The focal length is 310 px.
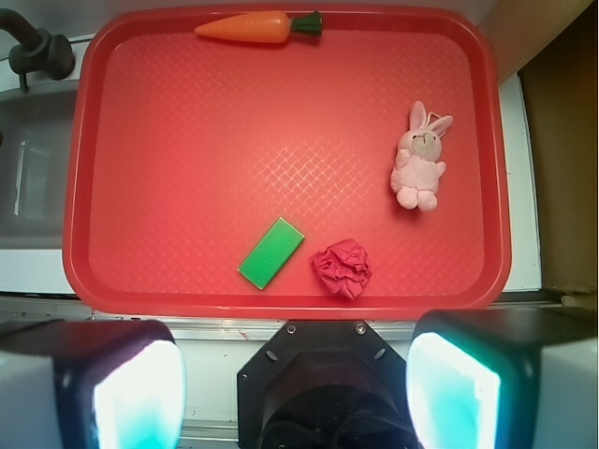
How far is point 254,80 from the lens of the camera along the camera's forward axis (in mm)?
303

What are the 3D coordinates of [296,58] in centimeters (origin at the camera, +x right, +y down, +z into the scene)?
(1.2, -17.1, 30.4)

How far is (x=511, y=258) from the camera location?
272 mm

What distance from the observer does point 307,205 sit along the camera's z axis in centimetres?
29.3

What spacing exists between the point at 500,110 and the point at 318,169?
187 mm

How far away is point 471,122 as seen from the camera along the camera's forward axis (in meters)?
0.297

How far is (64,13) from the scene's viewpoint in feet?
0.966

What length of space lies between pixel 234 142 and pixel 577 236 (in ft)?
1.077

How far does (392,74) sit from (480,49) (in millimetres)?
94

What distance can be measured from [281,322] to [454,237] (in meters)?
0.183

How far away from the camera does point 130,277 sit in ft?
0.948

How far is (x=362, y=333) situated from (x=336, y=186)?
0.135 m

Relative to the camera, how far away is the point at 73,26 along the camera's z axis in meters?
0.309

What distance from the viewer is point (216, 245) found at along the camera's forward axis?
0.954 feet

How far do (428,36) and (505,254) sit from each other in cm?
23.1

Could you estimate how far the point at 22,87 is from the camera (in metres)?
0.308

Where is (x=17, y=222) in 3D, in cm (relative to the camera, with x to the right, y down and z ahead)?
(-27.9, -0.7, 30.1)

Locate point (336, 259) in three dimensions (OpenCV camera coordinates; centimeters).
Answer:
(4.4, 2.6, 26.5)
